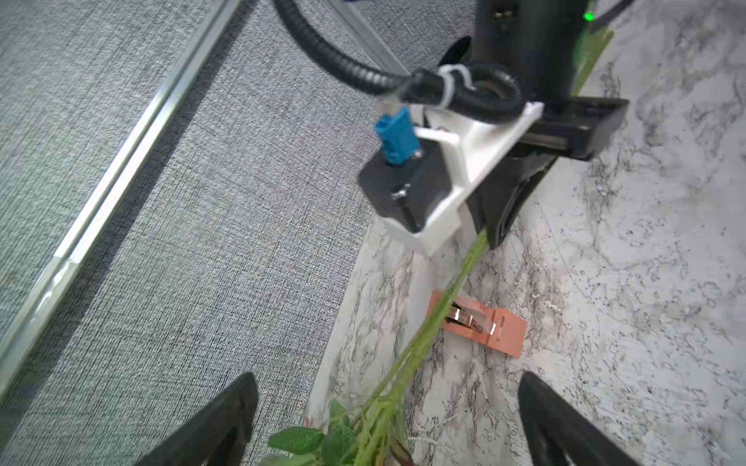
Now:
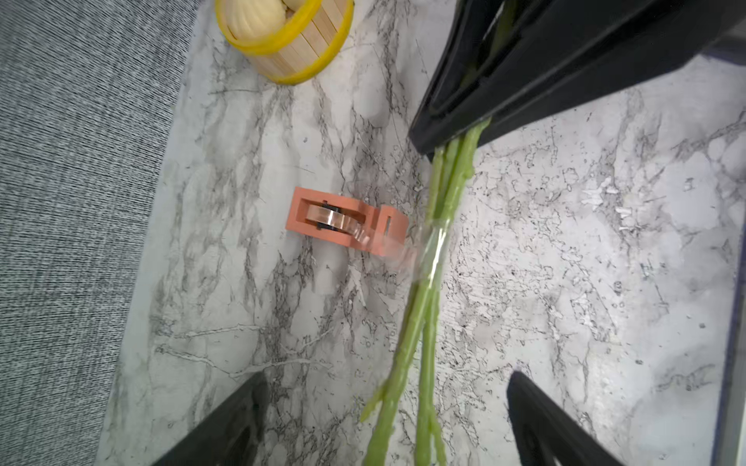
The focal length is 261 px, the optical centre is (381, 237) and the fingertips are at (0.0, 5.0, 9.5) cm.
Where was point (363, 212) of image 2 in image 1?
[484, 312]
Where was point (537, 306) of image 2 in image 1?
[692, 438]
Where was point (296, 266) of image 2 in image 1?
[430, 352]
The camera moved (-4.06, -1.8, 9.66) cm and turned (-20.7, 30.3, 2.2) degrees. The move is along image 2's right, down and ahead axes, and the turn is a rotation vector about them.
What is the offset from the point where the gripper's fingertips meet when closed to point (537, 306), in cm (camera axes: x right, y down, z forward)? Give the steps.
Same point in image 1: (692, 438)
Lens distortion: small
With the camera's turn undone = (692, 438) rotated by (20.7, -30.3, -2.2) degrees = (458, 275)
Parallax in x = 458 − 537 = -79 px
Pixels from centre = 458 − 381 = 77 px
Depth = (focal length × move right − pixels from centre × move ahead) / parallax = (261 × (-4.06) − 77 × 9.66) / (-79) = (-1059.66 − 743.82) / (-79) = -1803.48 / (-79) = 22.8 cm
Right of the camera ≈ 13.6 cm
Down from the camera ≈ 5.6 cm
From the fingertips = (right, down, depth) − fingertips = (13.6, 5.6, 22.8) − (0.0, 5.0, 9.5) = (13.6, 0.6, 13.3) cm
Would the fingertips close on that exact spot? no
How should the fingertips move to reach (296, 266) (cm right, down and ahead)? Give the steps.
Same point in image 1: (430, 352)
Lens distortion: small, but non-square pixels can throw off triangulation
Depth by eye ≈ 31.7 cm
Right of the camera ≈ -10.3 cm
Down from the camera ≈ 3.2 cm
From the fingertips = (right, down, depth) − fingertips = (-10.3, 3.2, 31.7) − (0.0, 5.0, 9.5) = (-10.3, -1.8, 22.2) cm
Would the fingertips close on that exact spot? no
